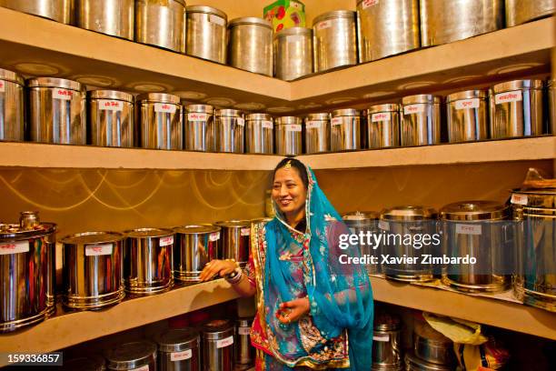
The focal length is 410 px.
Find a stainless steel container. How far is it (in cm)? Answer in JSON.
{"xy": [93, 270], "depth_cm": 143.0}
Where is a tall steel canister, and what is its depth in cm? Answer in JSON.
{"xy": [477, 245], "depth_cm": 158.3}
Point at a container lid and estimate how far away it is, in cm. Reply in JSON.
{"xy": [474, 211], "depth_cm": 159.0}
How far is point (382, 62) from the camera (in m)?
1.850
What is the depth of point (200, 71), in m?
1.783
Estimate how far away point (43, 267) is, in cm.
134.4
